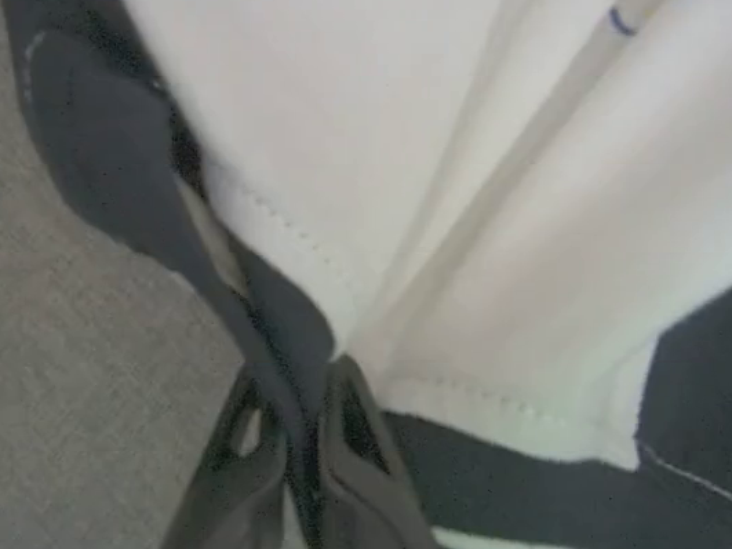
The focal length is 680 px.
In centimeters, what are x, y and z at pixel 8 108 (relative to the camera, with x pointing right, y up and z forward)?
(-7.6, 3.6, 13.7)

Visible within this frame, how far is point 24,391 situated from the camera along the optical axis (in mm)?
138

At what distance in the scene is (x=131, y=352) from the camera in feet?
0.45

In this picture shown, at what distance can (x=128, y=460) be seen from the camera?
13.6cm

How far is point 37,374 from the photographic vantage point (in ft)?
0.45

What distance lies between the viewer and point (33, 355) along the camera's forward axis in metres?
0.14

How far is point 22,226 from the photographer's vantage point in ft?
0.45

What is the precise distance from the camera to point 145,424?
0.446 ft

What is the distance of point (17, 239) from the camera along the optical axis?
0.451ft

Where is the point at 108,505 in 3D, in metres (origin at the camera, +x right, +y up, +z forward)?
(-0.054, -0.049, 0.136)

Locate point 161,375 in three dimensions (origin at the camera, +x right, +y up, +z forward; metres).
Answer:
(-0.042, -0.021, 0.136)

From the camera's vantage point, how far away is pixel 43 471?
0.14 m
